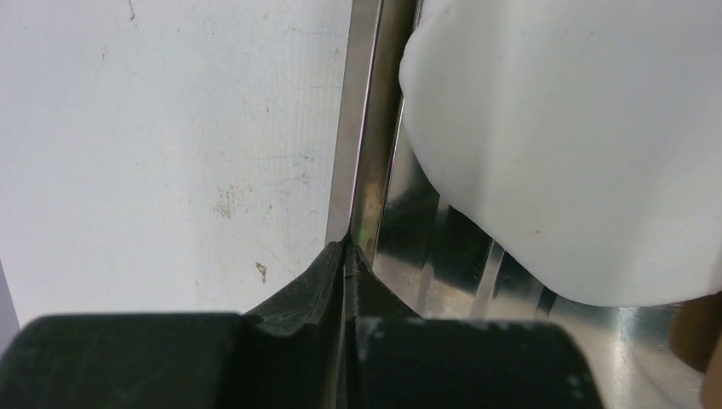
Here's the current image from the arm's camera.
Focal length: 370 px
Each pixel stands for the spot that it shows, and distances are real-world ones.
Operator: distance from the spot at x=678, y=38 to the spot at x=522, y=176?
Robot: About 0.049 metres, straight-line.
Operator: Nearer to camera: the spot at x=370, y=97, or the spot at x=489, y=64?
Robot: The spot at x=489, y=64.
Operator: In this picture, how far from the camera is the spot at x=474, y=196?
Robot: I'd say 0.120 metres.
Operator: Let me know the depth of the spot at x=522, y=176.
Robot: That's 0.112 metres.
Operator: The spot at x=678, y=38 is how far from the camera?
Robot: 0.090 metres or so.
